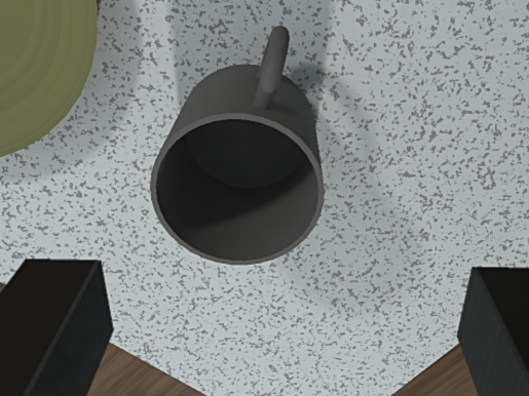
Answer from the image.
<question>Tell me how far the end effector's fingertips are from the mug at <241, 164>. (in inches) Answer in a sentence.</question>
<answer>It measures 10.3 inches.</answer>
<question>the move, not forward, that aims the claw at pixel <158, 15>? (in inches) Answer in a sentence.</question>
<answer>Shift 3.2 inches left and 0.1 inches up.</answer>
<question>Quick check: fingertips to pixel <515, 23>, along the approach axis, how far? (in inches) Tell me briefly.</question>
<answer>Around 9.9 inches forward.</answer>
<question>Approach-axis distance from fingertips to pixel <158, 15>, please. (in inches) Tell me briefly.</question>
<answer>9.7 inches more.</answer>
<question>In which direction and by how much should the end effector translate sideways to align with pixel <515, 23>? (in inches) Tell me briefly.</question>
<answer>Maybe 5.5 inches right.</answer>
